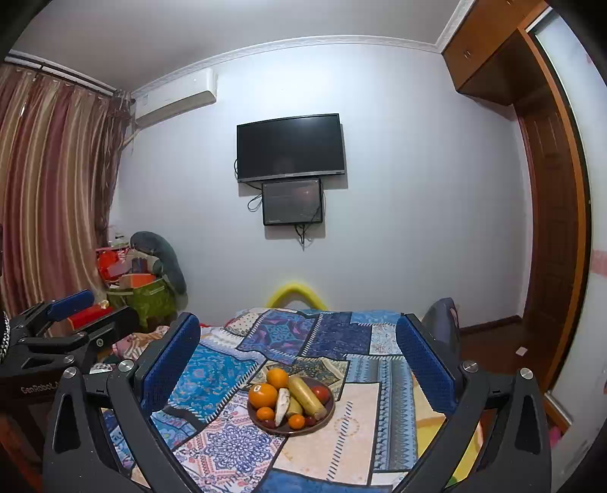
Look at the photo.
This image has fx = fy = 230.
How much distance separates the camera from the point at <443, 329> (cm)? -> 127.3 cm
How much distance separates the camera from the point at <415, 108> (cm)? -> 135.4 cm
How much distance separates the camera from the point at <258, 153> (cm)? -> 149.4 cm
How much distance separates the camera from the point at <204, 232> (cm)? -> 168.9 cm
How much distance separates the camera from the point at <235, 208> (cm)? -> 163.8 cm
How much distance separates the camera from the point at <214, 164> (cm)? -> 161.9 cm
